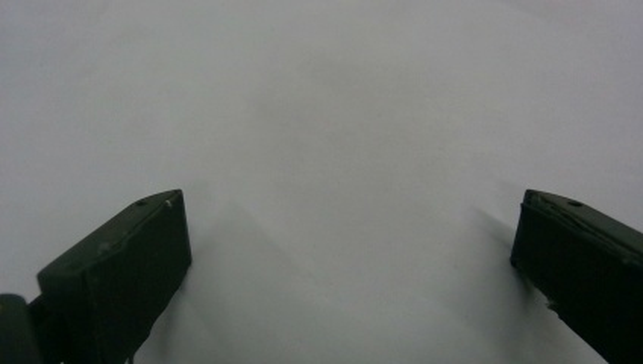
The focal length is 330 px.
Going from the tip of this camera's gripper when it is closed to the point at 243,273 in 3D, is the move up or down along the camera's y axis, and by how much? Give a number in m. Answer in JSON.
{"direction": "down", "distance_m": 0.020}

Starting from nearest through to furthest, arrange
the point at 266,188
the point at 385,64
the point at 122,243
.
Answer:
the point at 122,243, the point at 266,188, the point at 385,64

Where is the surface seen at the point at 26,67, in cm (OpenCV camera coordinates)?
(-11.7, -4.5, 13.0)

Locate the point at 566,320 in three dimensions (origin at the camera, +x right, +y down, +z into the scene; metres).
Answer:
(0.052, 0.029, 0.069)

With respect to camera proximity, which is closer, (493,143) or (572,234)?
(572,234)

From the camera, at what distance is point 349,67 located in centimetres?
12.8

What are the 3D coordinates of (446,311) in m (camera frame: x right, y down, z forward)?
(0.034, 0.036, 0.090)

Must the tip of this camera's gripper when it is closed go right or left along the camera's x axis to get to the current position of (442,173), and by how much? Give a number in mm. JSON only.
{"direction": "right", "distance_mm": 31}

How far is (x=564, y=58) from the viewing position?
0.424 feet

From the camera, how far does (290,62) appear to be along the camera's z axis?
129 millimetres

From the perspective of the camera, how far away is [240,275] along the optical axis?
94 millimetres

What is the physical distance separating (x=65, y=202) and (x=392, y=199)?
104 mm

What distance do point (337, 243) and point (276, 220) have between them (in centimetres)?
2.0

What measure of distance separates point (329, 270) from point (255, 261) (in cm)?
2.2

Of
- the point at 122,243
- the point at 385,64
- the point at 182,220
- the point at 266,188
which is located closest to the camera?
the point at 122,243

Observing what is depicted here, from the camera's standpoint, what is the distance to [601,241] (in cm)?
6.1

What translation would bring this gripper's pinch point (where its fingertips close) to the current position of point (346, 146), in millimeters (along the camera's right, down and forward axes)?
(0, -19, 0)

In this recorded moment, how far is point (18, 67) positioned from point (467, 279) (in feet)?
0.594

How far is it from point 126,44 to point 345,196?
11.1cm

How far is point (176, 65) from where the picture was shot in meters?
0.129

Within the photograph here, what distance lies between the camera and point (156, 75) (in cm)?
12.7

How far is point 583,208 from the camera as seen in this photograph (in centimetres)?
7.1

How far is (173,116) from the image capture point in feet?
0.390

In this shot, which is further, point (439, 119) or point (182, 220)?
point (439, 119)

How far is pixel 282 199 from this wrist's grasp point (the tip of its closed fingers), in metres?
0.022

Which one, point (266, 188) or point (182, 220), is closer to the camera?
point (182, 220)

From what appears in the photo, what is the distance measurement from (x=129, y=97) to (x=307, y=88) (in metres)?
0.067
